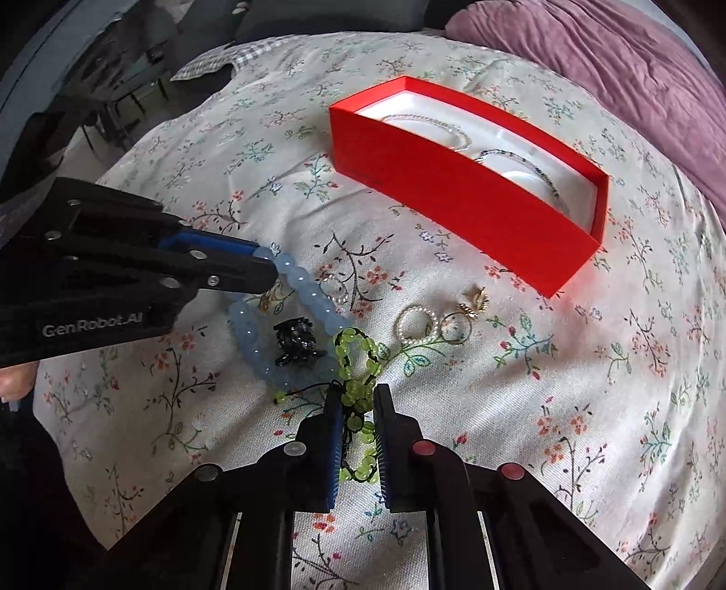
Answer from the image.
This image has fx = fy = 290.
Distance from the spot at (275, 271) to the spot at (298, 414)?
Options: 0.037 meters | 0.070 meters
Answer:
0.070 meters
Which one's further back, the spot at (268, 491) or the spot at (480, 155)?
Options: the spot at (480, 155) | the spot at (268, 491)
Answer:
the spot at (480, 155)
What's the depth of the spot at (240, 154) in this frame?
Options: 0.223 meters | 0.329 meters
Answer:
0.223 meters
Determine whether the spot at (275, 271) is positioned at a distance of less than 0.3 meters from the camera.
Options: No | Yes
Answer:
Yes
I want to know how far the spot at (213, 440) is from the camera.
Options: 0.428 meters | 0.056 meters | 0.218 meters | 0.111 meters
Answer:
0.111 meters
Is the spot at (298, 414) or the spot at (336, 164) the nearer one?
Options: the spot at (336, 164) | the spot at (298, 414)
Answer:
the spot at (298, 414)
